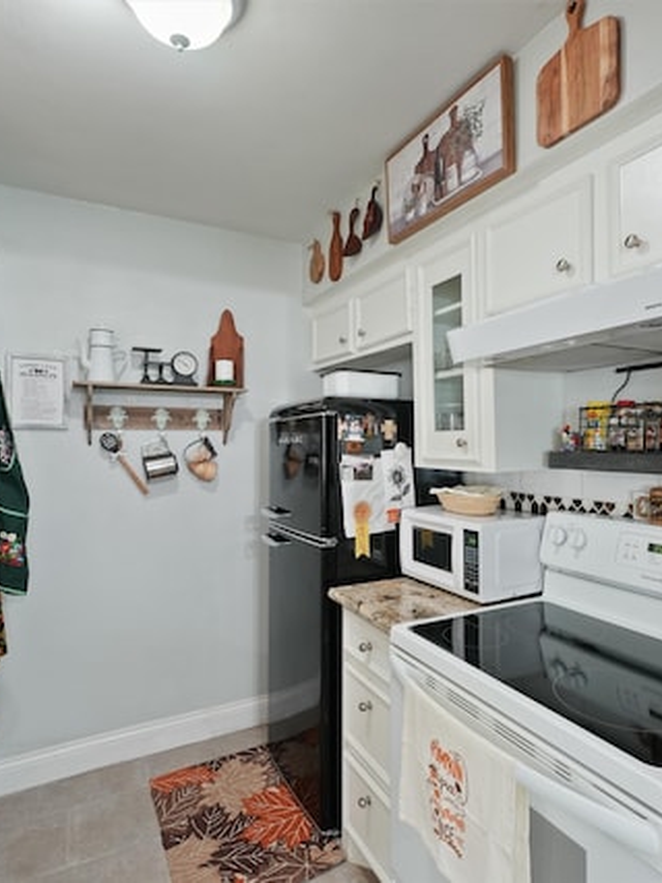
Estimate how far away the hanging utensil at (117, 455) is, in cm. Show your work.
Opposite edges: (99, 435), (149, 491)
True size ≈ 34.6 cm
Apparent size = √((149 - 99)² + (491 - 435)²) = 75 px
Focal length ≈ 550 px
Depth = focal length × true size / apparent size = 550 × 34.6 / 75 = 253.7 cm
